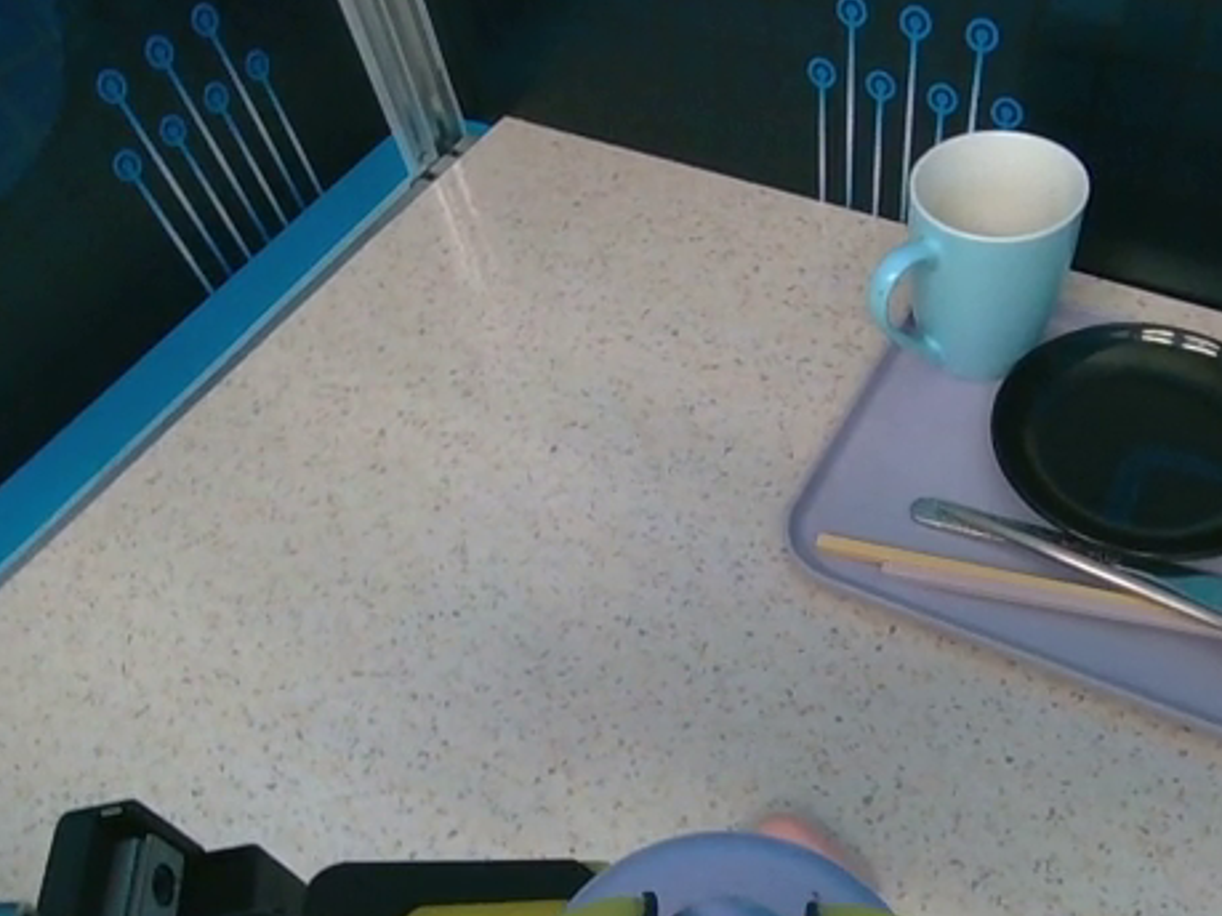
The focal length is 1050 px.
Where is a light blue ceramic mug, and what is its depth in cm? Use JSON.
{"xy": [997, 195], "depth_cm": 52.0}
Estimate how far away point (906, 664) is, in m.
0.473
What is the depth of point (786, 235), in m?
0.649
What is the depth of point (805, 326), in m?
0.602
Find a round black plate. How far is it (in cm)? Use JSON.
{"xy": [1151, 440], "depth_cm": 51.3}
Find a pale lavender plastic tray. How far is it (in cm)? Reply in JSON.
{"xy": [914, 435], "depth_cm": 54.2}
